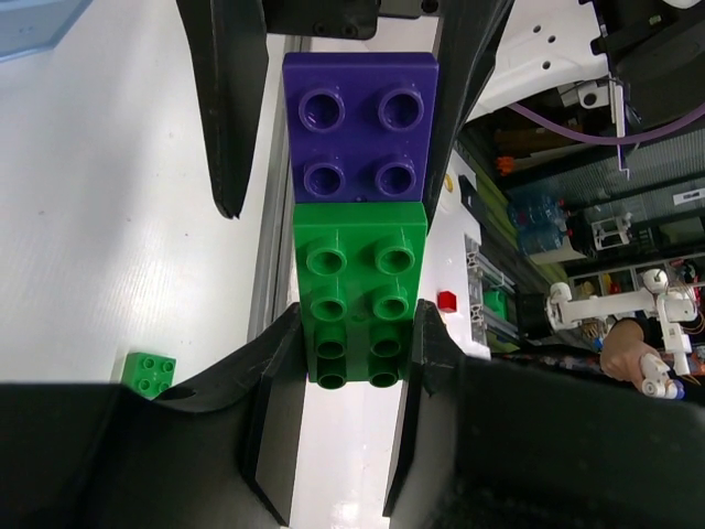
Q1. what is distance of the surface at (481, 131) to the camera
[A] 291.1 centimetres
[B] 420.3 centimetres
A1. [B]

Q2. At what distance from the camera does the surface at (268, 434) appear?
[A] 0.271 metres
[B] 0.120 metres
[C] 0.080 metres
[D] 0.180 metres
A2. [C]

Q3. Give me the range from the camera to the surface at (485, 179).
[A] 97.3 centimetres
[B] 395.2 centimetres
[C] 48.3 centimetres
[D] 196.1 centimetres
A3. [B]

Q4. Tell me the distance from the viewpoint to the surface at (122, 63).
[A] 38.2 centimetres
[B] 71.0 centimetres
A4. [A]

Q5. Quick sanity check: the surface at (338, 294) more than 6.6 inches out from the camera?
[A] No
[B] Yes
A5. [A]

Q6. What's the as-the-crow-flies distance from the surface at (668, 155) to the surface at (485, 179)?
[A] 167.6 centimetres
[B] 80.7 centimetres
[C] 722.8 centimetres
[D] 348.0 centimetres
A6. [A]

